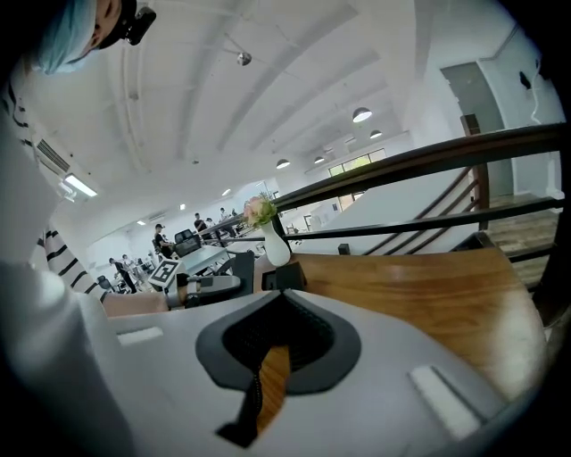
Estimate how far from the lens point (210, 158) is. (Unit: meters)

4.270 m

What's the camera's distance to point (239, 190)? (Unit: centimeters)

536.0 cm

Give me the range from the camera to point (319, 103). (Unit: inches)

127.2 in

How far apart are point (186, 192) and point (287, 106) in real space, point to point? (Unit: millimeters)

4392 mm

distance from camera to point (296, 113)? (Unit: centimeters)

359.3 cm

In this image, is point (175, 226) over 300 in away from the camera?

no

